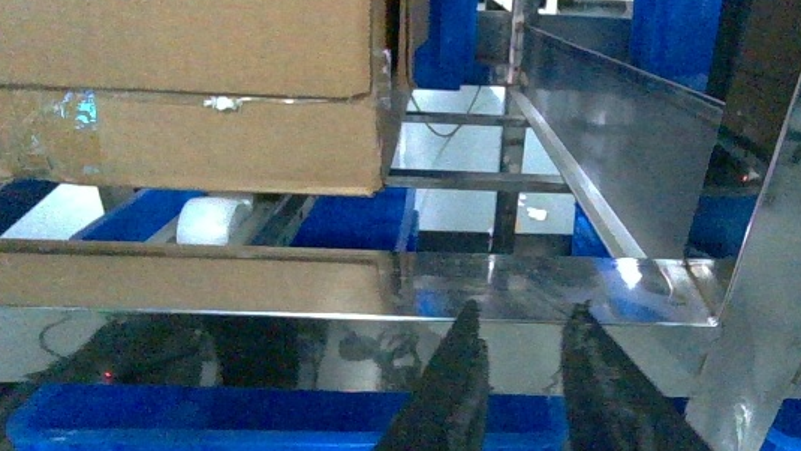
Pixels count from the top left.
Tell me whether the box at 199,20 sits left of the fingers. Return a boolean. True
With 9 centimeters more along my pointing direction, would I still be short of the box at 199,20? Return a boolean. True
